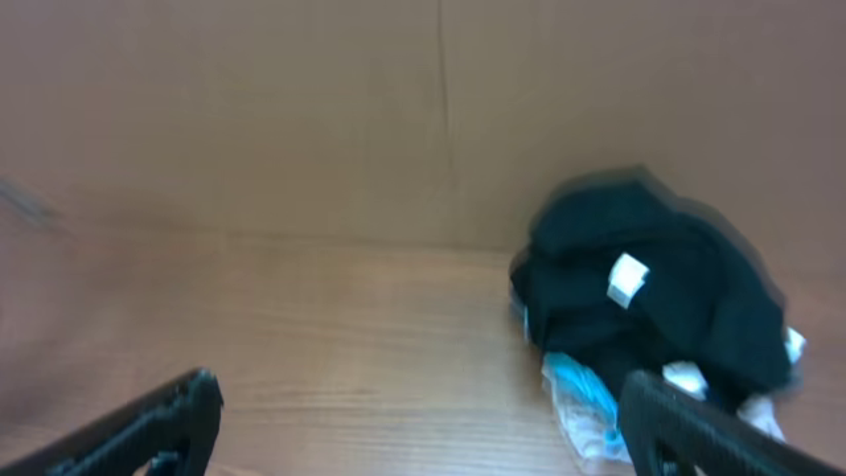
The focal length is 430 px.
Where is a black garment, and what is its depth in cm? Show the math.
Location: (701, 317)
Opposite edges: (608, 385), (710, 226)
Size in pixels = √((710 - 608)² + (385 - 226)²) = 189 px
Real size ≈ 18.7 cm
Depth = focal length · real size / size in pixels = 430 · 18.7 / 189 = 42.5 cm
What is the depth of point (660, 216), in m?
0.442
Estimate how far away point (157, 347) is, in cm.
67.1
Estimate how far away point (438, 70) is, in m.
0.467
